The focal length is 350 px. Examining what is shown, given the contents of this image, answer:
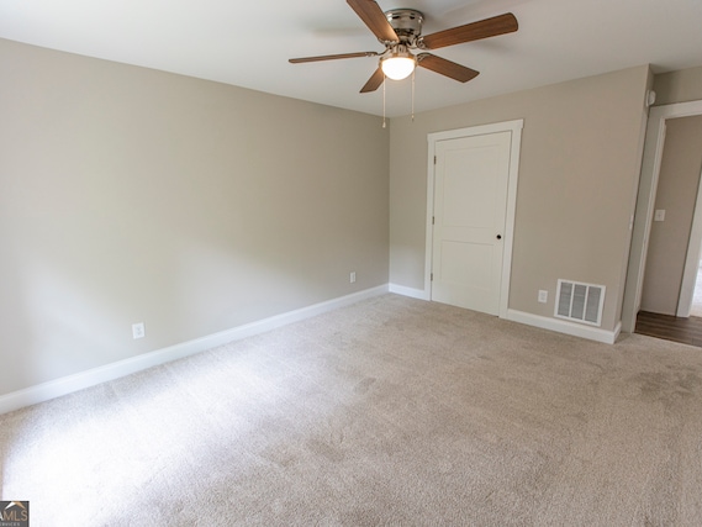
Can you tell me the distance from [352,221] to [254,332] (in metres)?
1.73

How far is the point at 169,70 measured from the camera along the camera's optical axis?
2.63m

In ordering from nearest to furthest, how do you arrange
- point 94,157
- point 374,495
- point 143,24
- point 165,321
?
point 374,495 → point 143,24 → point 94,157 → point 165,321

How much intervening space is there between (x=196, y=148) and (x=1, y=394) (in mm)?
2136

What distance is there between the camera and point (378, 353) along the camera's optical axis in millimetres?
3028

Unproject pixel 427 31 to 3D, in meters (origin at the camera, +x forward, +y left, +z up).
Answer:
(2.10, -0.46, 1.39)

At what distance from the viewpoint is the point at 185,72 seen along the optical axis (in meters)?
2.67

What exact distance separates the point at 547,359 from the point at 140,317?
3.30 metres

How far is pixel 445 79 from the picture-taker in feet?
9.52

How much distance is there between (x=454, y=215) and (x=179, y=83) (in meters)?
3.04

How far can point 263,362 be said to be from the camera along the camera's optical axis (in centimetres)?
290

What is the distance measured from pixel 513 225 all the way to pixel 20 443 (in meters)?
4.18

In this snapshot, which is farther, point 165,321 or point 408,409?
point 165,321

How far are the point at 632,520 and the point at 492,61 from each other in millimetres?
2773

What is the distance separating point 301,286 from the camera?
3827 millimetres

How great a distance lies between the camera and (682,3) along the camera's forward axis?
1.80 m

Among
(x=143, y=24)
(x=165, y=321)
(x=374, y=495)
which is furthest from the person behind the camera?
(x=165, y=321)

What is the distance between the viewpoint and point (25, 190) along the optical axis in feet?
7.11

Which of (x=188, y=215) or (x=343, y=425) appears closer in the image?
(x=343, y=425)

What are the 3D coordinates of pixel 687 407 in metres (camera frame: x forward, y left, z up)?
(2.22, -2.11, -0.91)

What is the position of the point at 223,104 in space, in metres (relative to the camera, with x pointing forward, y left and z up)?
(2.97, 1.09, 1.36)

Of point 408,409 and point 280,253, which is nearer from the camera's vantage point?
point 408,409

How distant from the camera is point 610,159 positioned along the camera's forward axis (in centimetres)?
298
